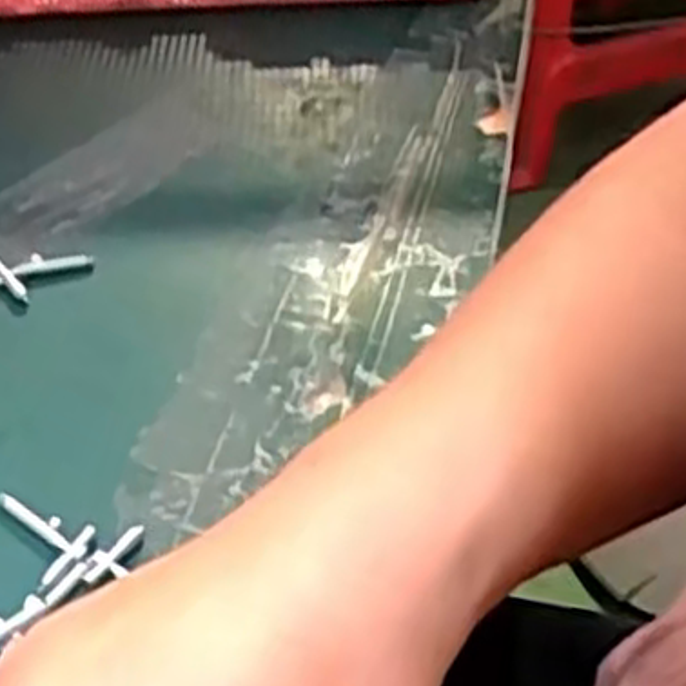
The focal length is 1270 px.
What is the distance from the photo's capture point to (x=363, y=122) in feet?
1.716

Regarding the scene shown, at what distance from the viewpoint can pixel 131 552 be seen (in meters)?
0.376

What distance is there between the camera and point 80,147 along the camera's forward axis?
0.510m

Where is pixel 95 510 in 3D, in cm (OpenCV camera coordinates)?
(-7.6, 5.2, 38.8)

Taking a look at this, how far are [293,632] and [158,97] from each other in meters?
0.364

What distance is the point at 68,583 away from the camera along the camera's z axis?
1.198 ft

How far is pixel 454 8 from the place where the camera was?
22.87 inches

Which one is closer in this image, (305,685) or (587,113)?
(305,685)

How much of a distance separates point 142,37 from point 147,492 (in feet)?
0.839

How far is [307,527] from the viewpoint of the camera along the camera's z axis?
23.7 cm

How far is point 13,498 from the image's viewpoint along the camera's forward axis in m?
0.388

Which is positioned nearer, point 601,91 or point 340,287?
point 340,287

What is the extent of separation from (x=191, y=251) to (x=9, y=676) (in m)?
0.268

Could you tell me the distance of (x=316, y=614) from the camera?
8.64 inches

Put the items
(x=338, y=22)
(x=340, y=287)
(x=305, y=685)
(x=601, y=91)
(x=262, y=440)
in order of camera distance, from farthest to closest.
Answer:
1. (x=601, y=91)
2. (x=338, y=22)
3. (x=340, y=287)
4. (x=262, y=440)
5. (x=305, y=685)

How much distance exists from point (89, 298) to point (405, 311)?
4.45 inches

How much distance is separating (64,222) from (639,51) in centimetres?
119.0

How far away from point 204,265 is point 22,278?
67mm

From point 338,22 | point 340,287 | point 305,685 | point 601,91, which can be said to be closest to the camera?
point 305,685

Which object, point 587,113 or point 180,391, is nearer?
point 180,391

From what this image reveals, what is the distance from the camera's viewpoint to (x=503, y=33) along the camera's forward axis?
0.573 meters

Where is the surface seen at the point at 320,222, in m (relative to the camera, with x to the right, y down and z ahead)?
(-0.009, -0.046, 0.486)

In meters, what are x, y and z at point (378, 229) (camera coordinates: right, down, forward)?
(0.013, -0.043, 0.482)
